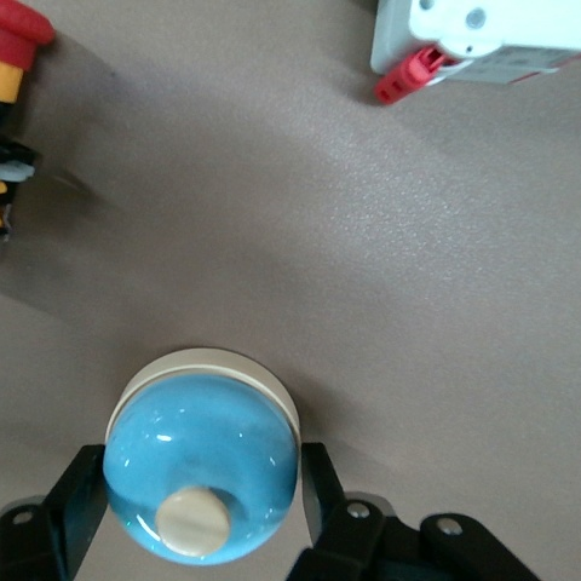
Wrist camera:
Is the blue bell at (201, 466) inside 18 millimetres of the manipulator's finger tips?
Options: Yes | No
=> No
